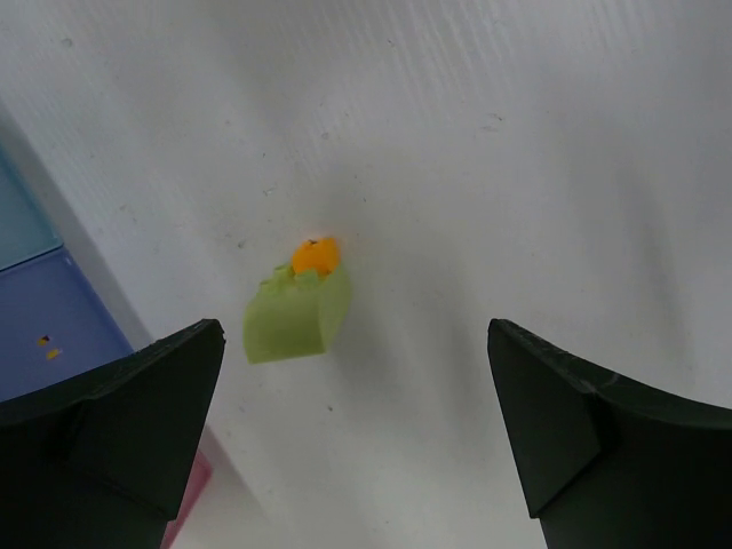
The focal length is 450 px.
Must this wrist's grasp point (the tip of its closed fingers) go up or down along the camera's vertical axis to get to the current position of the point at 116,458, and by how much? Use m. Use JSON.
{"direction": "down", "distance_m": 0.020}

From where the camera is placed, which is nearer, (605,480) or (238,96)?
(605,480)

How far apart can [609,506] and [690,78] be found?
0.15 metres

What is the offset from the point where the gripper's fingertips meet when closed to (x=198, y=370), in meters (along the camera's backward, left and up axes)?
(0.017, 0.045, -0.010)

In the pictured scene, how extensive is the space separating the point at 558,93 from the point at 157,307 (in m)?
0.20

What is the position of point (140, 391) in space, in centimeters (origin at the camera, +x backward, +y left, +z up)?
(-9.9, 5.1, -2.5)

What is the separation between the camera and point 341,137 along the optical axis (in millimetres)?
175

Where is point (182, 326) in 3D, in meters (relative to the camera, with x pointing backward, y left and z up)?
(-0.221, 0.093, -0.023)

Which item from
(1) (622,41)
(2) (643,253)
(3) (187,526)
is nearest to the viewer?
(1) (622,41)

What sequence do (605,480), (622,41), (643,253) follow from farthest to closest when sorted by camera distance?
1. (643,253)
2. (622,41)
3. (605,480)

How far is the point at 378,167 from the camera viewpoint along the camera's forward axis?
0.18 metres

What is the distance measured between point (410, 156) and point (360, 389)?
11.3 centimetres

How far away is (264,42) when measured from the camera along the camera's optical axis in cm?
16.6

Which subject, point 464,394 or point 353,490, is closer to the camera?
point 464,394

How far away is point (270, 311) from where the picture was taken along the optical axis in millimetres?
161

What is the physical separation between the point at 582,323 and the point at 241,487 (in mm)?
206

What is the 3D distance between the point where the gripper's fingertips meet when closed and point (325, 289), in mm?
25

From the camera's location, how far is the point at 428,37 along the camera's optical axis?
0.515 feet

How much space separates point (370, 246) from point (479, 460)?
0.12 m

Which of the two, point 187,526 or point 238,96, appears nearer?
point 238,96

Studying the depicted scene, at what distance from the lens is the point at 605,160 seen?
0.536ft

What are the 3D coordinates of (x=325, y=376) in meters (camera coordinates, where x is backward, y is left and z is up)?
(-0.219, 0.022, -0.047)

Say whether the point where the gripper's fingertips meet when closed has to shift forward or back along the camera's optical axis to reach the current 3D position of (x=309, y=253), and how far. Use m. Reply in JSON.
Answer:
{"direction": "forward", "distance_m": 0.033}

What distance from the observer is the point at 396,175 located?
17.7 centimetres

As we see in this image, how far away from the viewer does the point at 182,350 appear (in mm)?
122

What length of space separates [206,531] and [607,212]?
0.946ft

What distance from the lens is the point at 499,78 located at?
158 millimetres
